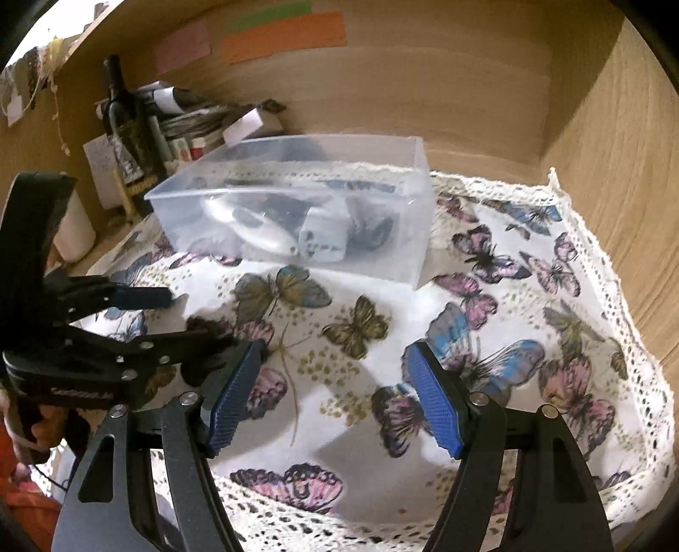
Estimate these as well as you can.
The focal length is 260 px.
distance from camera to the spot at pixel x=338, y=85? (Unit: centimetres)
roughly 31 centimetres
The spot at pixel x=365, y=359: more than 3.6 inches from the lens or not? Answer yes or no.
yes
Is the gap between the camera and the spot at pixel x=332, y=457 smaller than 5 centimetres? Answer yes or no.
no
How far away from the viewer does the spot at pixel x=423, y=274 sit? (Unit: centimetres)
roughly 20 centimetres
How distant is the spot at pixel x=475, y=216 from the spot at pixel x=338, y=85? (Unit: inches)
roughly 11 inches
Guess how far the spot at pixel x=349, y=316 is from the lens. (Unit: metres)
roughly 0.18 metres
